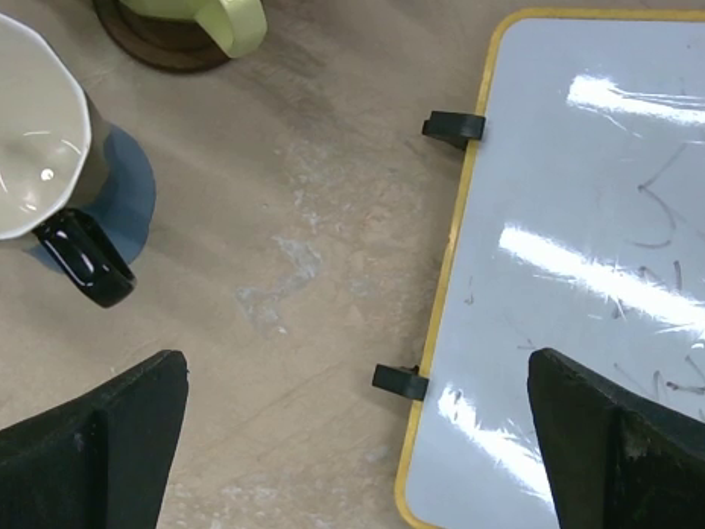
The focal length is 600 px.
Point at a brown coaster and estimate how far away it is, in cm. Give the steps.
Position in the image: (177, 46)
Edge pixels: (95, 5), (214, 66)
Apparent size = √((214 - 95)² + (66 - 5)²) = 134 px
Physical size ≈ 6.9 cm
Depth = focal length × physical size / apparent size = 600 × 6.9 / 134 = 30.9 cm
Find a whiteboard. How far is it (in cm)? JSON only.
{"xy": [649, 227], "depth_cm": 30.2}
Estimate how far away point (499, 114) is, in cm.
33.6
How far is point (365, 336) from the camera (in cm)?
35.6
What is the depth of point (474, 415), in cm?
32.4
